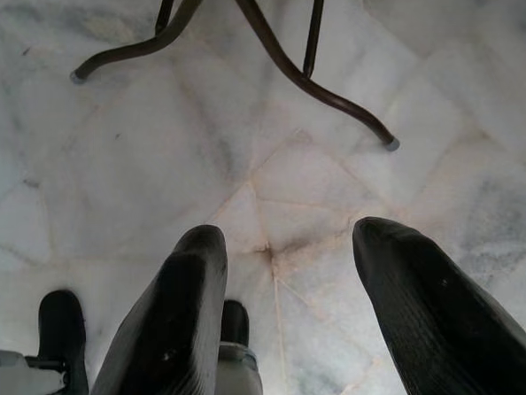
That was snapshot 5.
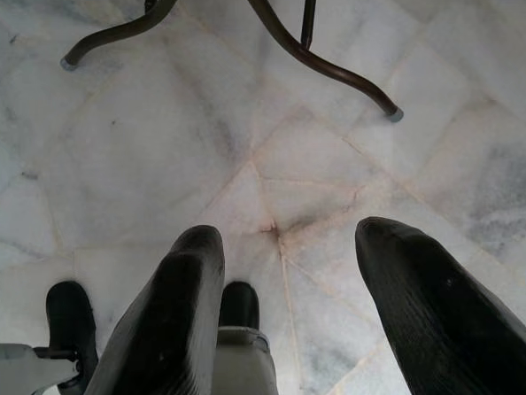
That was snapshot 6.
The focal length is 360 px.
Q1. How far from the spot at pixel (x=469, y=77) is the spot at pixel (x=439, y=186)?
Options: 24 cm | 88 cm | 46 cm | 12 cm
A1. 24 cm

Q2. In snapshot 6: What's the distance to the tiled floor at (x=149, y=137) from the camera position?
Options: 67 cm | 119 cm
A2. 67 cm

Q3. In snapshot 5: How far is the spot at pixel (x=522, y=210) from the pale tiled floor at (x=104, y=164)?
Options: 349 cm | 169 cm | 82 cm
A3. 82 cm

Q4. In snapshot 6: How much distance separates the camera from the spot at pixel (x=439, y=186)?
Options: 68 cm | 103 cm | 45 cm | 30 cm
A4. 68 cm

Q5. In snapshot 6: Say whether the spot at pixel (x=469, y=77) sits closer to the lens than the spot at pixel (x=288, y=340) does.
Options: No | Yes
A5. No

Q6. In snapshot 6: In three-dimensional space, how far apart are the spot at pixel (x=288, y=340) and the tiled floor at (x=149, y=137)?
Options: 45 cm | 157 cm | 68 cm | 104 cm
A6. 45 cm

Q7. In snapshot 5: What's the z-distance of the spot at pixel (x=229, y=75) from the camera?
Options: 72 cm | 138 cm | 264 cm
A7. 72 cm

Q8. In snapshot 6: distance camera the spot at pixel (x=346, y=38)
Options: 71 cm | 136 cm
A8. 71 cm

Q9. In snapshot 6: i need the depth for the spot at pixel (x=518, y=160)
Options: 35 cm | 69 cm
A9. 69 cm

